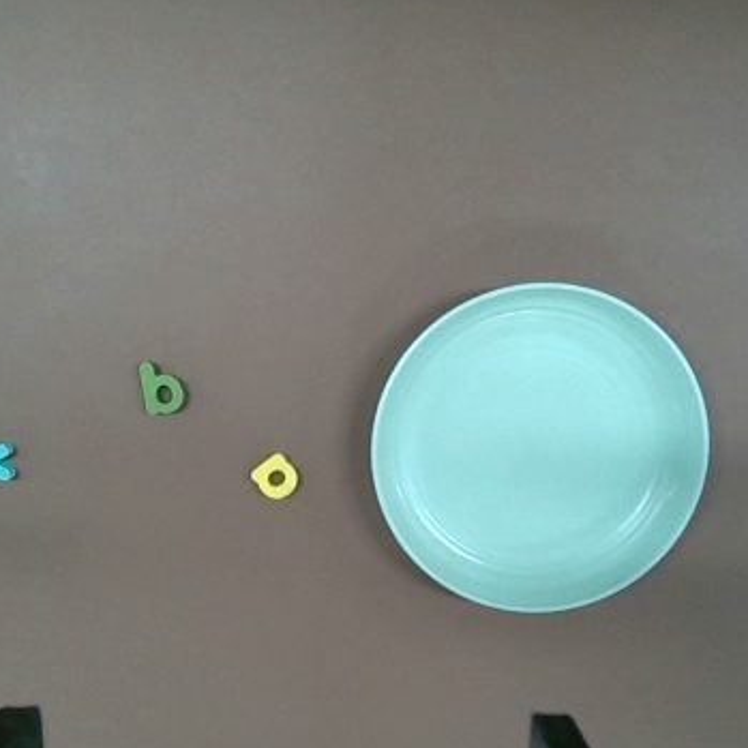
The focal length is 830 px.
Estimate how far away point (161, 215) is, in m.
0.50
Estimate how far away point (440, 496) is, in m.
0.51
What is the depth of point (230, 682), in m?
0.55
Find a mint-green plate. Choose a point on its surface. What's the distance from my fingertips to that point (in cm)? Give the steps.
Where the fingertips would meet: pixel (293, 732), depth ≈ 16.4 cm
Mint-green plate: pixel (541, 431), depth ≈ 50.6 cm
Forward = object depth - fingertip depth = 50.6 - 16.4 = 34.2 cm
Right of the fingertips ≈ 12.8 cm
Down from the fingertips ≈ -5.9 cm
Distance = √(forward² + right² + down²) = √(34.2² + 12.8² + (-5.9)²) = 37.0 cm
